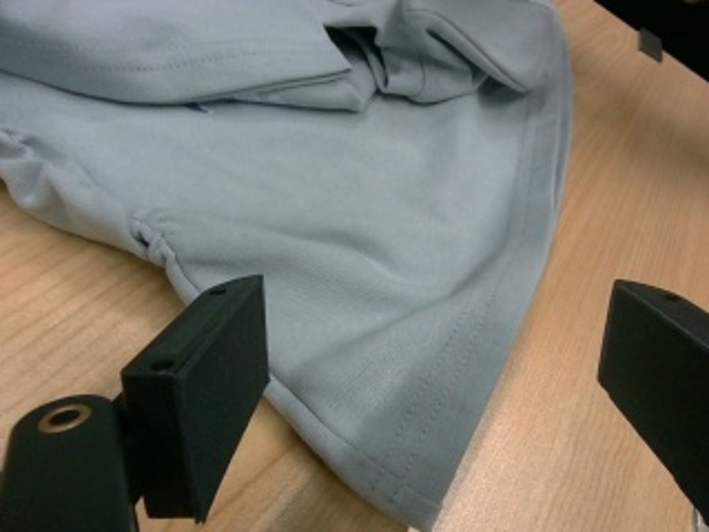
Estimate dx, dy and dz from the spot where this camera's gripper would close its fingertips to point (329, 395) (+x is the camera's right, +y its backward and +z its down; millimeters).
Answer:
(-24, -26, 30)

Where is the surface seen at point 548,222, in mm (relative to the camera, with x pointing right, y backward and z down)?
(85, -205, -19)

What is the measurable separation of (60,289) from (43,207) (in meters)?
0.023

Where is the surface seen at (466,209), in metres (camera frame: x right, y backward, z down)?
(0.047, -0.199, -0.024)

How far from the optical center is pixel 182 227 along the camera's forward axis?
12.9cm

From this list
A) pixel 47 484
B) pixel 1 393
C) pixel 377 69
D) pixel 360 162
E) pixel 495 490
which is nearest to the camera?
pixel 47 484

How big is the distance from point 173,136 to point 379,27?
10.3 centimetres

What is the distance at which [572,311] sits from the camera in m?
0.188

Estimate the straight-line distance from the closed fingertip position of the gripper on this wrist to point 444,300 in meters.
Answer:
0.059

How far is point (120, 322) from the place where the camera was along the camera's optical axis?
134 millimetres

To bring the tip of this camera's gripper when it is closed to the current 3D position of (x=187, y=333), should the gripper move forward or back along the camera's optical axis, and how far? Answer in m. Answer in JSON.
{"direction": "back", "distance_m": 0.038}

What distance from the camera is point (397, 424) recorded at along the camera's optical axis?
0.450ft

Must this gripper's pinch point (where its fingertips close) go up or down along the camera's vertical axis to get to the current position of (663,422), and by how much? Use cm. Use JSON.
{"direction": "down", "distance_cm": 1.9}

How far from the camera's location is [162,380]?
0.209 ft

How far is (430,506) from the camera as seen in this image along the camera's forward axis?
0.121 meters

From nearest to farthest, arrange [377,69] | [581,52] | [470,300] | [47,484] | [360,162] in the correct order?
1. [47,484]
2. [470,300]
3. [360,162]
4. [377,69]
5. [581,52]

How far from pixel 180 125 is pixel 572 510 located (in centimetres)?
18.4

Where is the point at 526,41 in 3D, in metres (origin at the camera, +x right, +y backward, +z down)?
(0.091, -0.249, -0.119)

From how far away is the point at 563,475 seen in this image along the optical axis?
0.484 feet

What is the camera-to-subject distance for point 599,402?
0.168m

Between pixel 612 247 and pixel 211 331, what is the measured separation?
20.4 centimetres

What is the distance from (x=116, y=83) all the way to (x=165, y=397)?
5.79 inches

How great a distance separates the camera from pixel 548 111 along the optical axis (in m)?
0.263

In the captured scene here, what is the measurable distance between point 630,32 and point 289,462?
42.8cm

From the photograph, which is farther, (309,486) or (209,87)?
(209,87)

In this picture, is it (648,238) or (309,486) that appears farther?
(648,238)

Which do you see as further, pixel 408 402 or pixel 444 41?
pixel 444 41
